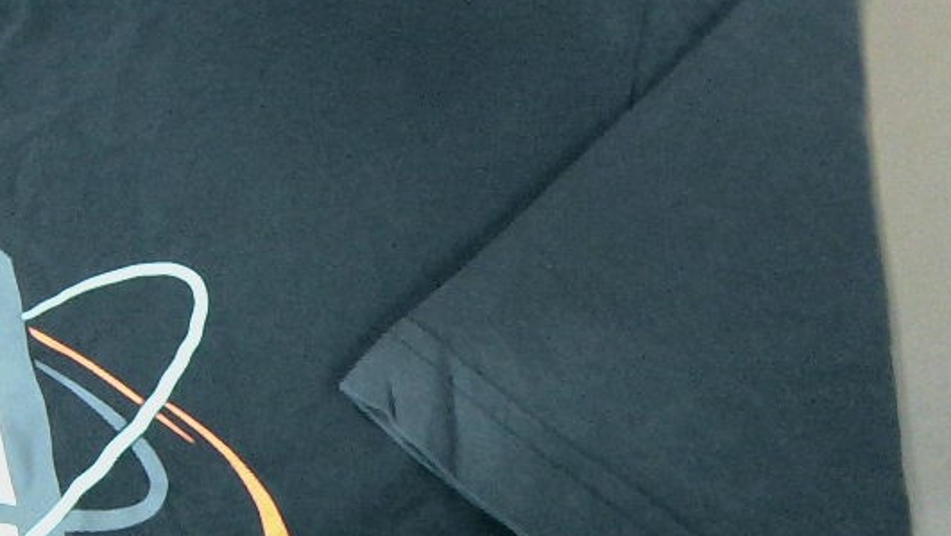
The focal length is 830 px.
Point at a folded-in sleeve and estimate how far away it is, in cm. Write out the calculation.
Pixel: (649, 379)
Edge pixels: (373, 419), (891, 361)
Size in pixels = √((891 − 373)² + (419 − 361)²) = 521 px
Physical size ≈ 12.3 cm
Depth = focal length × physical size ÷ size in pixels = 830 × 12.3 ÷ 521 = 19.6 cm
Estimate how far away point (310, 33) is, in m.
0.242
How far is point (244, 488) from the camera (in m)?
0.215
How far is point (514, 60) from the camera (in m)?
0.235
